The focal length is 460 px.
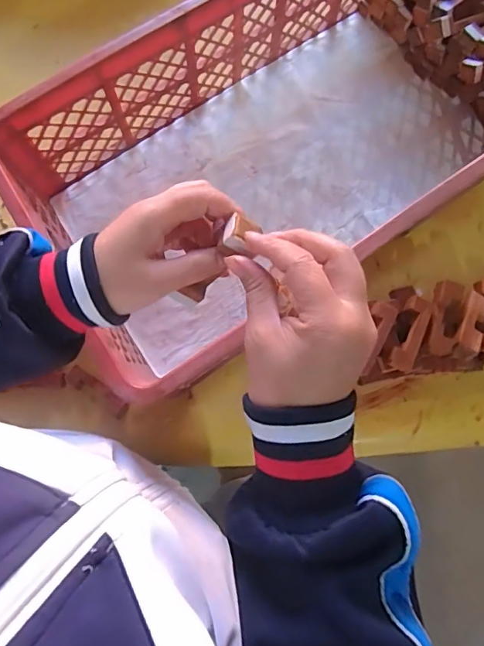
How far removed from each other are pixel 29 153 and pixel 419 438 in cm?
55.2

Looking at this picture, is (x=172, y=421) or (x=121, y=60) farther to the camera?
(x=172, y=421)

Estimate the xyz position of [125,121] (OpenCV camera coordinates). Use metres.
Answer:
(-0.148, -0.260, 0.535)

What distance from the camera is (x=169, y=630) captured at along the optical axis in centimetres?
22.3

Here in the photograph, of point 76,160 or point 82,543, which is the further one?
point 76,160

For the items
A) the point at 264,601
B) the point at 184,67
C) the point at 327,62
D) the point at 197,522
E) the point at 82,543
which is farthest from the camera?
the point at 327,62

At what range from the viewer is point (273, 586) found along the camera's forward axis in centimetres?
26.8

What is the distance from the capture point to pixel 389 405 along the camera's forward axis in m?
0.578

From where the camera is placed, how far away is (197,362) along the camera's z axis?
1.299 feet

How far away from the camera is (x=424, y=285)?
59.8 cm

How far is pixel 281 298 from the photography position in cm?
26.7

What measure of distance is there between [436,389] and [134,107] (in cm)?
49.5

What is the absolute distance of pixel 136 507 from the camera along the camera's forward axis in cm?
24.8

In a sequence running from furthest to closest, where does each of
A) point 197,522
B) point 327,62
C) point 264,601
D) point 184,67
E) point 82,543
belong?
point 327,62 > point 184,67 > point 197,522 > point 264,601 > point 82,543

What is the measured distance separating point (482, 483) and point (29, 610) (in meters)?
1.279

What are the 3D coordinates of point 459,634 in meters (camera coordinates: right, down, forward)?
(0.507, 0.701, 1.290)

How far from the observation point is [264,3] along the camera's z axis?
483mm

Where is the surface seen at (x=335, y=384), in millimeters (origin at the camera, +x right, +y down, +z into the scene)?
(47, 26, 247)

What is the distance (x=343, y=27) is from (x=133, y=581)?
0.698 meters

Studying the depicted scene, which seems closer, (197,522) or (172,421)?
(197,522)

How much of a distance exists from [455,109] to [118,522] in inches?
25.25

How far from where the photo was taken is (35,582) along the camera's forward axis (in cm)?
20.6

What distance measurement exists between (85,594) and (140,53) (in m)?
0.463
